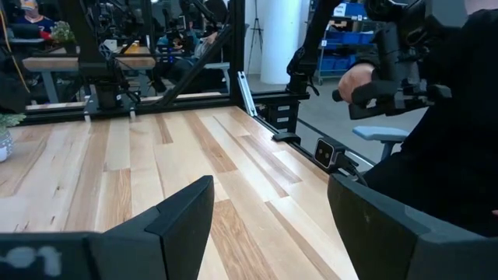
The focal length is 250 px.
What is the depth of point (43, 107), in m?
0.683
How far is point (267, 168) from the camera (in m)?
0.468
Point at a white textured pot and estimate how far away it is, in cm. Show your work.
Pixel: (5, 137)
Opposite edges: (6, 129), (6, 159)
Span in pixels = 159 - 129 = 30 px
Physical span ≈ 5.3 cm
Depth = focal length * physical span / span in pixels = 250 * 5.3 / 30 = 44.2 cm
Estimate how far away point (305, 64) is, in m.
0.825
